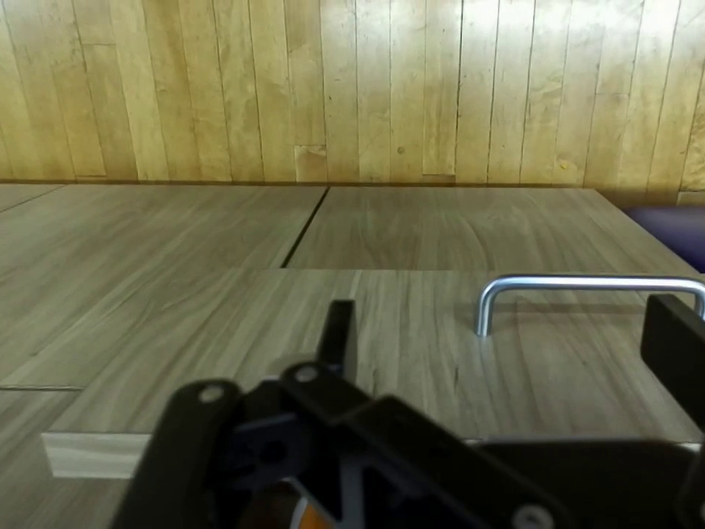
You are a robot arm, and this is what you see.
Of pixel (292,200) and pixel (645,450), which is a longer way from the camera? pixel (292,200)
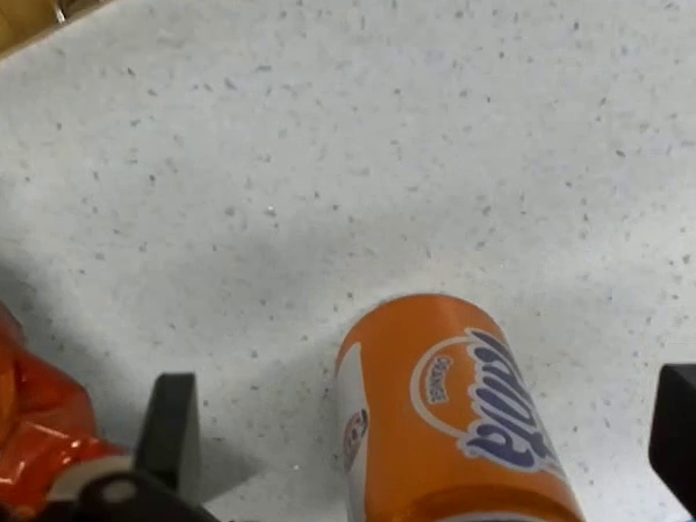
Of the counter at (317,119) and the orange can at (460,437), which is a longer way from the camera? counter
